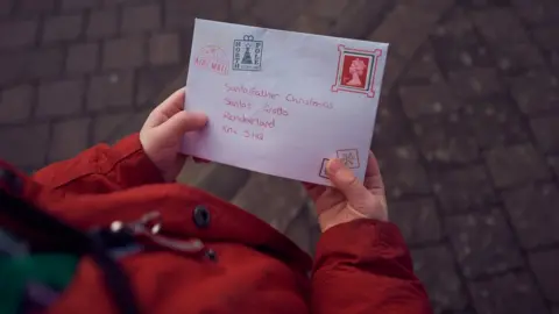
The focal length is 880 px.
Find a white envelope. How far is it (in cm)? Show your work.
Pixel: (282, 99)
Edge pixels: (186, 87), (375, 111)
Apparent size = sqrt((375 - 186)^2 + (111 - 87)^2) = 191 px
True size ≈ 16.2 cm
Depth = focal length * true size / apparent size = 880 * 16.2 / 191 = 74.6 cm
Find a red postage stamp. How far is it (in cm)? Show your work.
Pixel: (356, 71)
Edge pixels: (351, 91), (362, 50)
Apparent size = sqrt((362 - 351)^2 + (91 - 50)^2) = 42 px
True size ≈ 3.5 cm
Depth = focal length * true size / apparent size = 880 * 3.5 / 42 = 73.3 cm
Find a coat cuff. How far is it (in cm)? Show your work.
Pixel: (361, 241)
Edge pixels: (317, 245), (403, 238)
Apparent size = sqrt((403 - 317)^2 + (245 - 238)^2) = 86 px
True size ≈ 7.3 cm
Depth = focal length * true size / apparent size = 880 * 7.3 / 86 = 74.7 cm
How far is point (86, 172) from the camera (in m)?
0.743
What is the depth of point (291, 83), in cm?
74.5
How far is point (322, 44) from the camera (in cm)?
73.1
